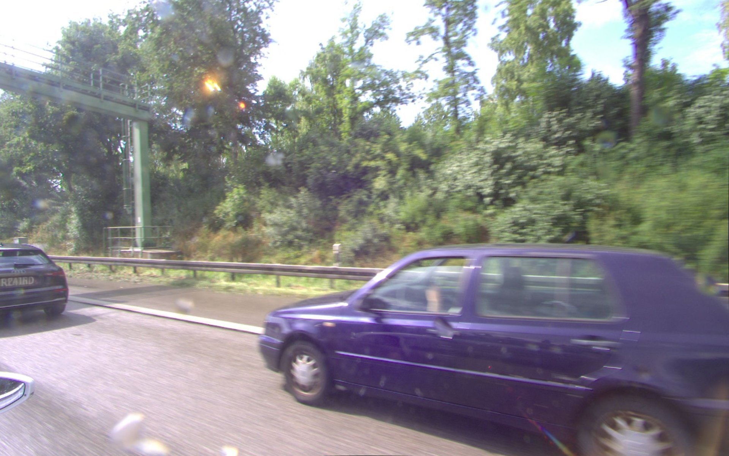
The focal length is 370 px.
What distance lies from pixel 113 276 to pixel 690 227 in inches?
744

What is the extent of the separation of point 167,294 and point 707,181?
45.5ft

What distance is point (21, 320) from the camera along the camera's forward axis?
6699 millimetres

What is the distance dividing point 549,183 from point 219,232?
14.9 meters

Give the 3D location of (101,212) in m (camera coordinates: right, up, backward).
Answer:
(-17.49, 1.46, -24.75)

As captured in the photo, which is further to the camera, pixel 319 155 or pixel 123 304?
pixel 319 155

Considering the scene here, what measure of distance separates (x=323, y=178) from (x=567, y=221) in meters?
9.70

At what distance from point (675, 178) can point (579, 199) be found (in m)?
2.47

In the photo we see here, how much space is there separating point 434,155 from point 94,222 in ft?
72.1

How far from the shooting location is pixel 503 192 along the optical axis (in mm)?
11839

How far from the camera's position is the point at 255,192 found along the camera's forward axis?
19.6m

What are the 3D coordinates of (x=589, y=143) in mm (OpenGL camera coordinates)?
(7324, 2882, -12171)

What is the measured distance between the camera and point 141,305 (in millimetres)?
8405

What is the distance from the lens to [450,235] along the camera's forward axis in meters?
12.2

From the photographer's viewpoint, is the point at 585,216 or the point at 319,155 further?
the point at 319,155

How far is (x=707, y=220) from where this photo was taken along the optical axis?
8544 millimetres

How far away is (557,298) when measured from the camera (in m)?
3.59

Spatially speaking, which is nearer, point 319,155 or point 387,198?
point 387,198

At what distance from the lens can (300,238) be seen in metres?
14.9

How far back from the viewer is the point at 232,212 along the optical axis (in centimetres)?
1819

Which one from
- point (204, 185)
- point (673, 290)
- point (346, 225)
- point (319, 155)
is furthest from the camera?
point (204, 185)

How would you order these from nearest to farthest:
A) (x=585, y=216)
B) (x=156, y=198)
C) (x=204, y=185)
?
(x=585, y=216) → (x=204, y=185) → (x=156, y=198)

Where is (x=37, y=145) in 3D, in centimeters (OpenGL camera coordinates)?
(-2010, 528, -2291)
